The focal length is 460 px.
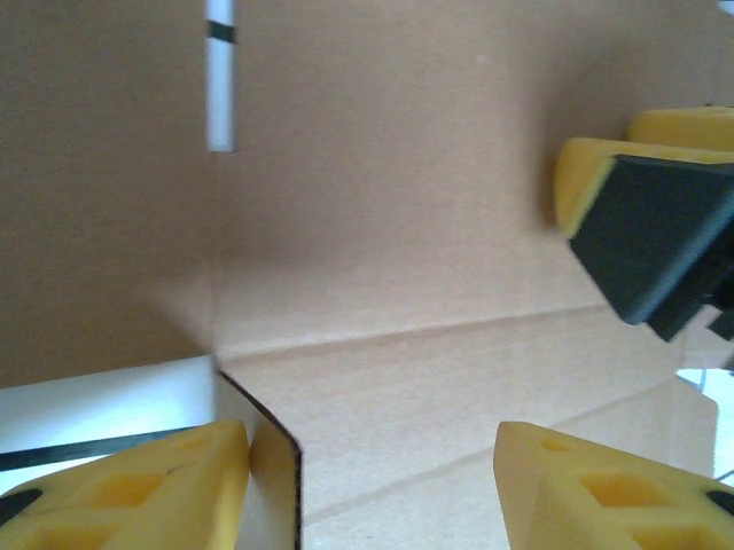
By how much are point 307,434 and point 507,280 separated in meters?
0.096

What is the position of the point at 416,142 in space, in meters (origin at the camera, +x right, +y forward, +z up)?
(0.017, 0.145, 0.043)

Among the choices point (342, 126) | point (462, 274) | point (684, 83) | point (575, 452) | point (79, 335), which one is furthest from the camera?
point (684, 83)

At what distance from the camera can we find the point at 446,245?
157 mm

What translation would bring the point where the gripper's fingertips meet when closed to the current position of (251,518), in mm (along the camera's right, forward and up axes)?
(-26, 3, -18)

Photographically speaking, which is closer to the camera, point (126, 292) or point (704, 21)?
point (126, 292)

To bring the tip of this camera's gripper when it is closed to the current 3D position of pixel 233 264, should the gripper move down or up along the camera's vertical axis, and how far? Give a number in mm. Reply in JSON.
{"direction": "up", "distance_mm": 38}

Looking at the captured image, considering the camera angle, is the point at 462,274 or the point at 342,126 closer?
the point at 342,126

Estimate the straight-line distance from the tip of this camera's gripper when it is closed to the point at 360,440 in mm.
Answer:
56

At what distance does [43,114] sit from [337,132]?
6.9cm

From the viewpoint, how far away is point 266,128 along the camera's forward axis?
0.117 metres

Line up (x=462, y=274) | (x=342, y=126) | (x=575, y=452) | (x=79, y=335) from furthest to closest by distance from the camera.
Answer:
(x=462, y=274) → (x=342, y=126) → (x=79, y=335) → (x=575, y=452)

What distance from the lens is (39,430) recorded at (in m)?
0.097

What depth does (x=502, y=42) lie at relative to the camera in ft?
0.527

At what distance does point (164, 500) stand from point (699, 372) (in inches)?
13.40

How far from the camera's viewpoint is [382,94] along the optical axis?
135mm

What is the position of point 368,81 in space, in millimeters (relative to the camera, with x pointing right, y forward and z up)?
(1, 132, 57)

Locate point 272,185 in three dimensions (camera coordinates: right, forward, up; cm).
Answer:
(-2.4, 12.0, 2.4)

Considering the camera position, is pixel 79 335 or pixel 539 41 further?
pixel 539 41

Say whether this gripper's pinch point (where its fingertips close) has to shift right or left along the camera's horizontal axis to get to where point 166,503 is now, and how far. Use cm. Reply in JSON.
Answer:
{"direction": "left", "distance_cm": 2.9}

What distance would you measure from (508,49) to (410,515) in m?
0.172

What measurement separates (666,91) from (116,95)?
9.98 inches

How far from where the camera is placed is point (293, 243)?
0.125m

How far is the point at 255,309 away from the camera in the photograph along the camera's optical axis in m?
0.121

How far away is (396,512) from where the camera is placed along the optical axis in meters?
0.159

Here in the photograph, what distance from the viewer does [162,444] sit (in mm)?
79

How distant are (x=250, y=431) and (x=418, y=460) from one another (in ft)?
0.284
